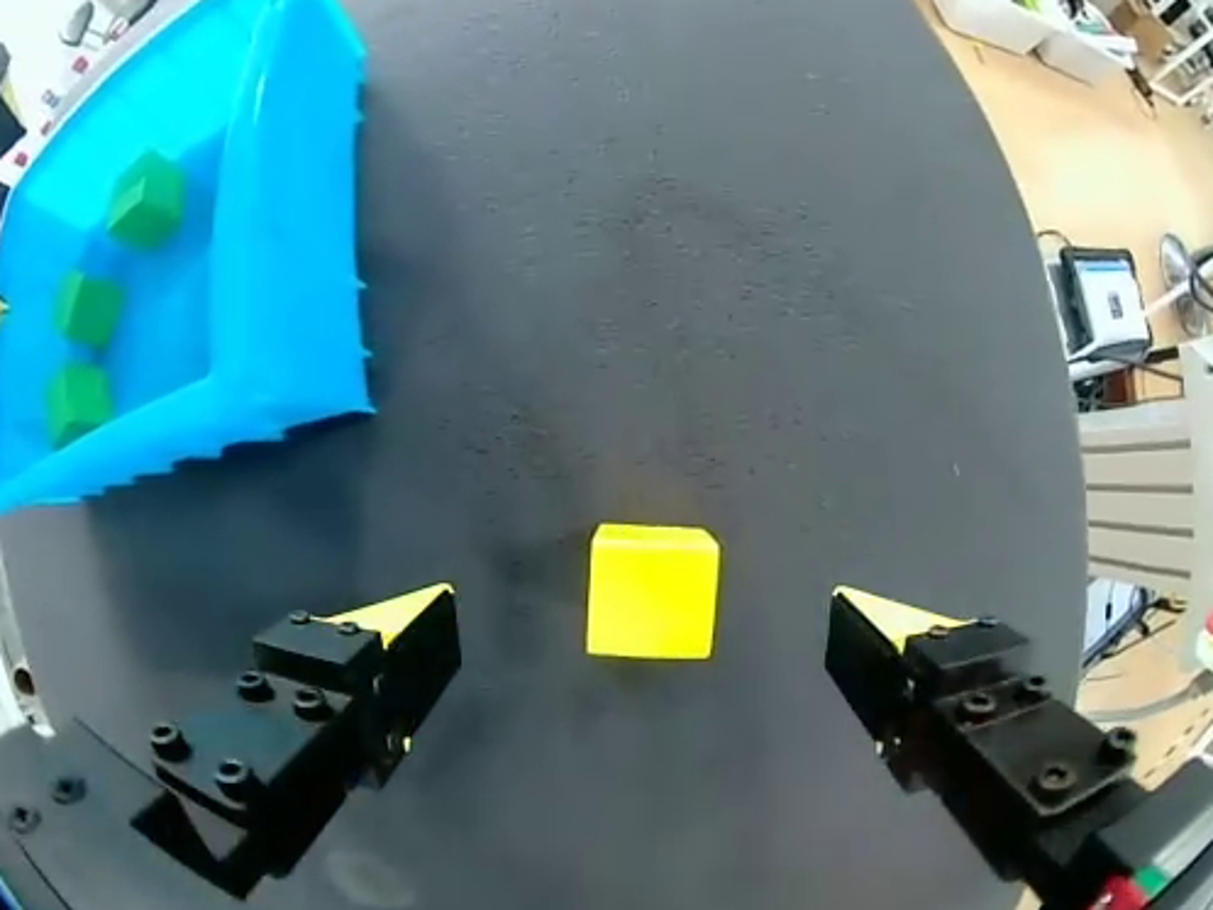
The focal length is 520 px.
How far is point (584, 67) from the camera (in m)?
0.162
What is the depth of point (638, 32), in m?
0.164
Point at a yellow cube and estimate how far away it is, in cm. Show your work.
Position in the image: (652, 574)
Endpoints: (589, 588), (713, 595)
Size in pixels = sqrt((713 - 589)^2 + (595 - 588)^2) = 124 px
Real size: about 3.0 cm
Depth = focal length * real size / size in pixels = 520 * 3.0 / 124 = 12.6 cm
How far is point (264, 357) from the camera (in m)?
0.088
